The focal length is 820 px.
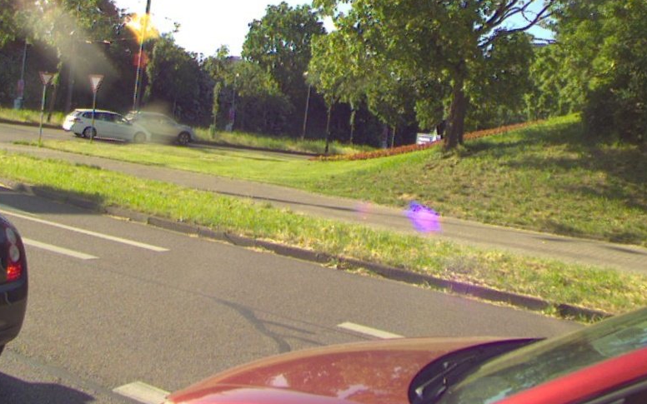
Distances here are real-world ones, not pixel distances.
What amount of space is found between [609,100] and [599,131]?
839mm

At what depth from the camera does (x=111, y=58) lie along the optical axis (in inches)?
2908

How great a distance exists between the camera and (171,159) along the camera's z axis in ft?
105

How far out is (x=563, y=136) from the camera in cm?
2364

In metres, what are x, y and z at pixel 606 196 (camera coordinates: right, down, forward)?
(6.24, -0.16, 19.06)

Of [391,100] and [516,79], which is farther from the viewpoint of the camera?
[391,100]

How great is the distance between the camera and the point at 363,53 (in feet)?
68.0

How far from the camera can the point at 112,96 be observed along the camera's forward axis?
7768 centimetres

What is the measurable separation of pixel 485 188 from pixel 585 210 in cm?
304

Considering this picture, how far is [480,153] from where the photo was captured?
79.6 ft

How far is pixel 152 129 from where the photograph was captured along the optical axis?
1784 inches

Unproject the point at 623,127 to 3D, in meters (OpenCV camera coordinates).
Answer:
(7.69, -1.89, 22.04)

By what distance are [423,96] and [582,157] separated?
68.4ft

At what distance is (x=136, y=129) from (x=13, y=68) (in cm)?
3706

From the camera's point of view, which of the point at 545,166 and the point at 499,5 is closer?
the point at 545,166

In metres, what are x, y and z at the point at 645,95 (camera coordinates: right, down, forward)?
(8.05, -2.63, 21.45)

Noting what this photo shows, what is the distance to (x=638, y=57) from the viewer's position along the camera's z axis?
21.9 m

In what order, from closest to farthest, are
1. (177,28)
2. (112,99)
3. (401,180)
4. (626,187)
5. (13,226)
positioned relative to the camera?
(13,226), (626,187), (401,180), (177,28), (112,99)

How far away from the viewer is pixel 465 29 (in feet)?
64.2

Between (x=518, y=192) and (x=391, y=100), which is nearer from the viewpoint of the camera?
(x=518, y=192)

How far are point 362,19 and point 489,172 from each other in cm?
523

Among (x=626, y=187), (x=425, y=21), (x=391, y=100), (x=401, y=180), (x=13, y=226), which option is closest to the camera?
(x=13, y=226)

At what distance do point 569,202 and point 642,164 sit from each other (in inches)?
111
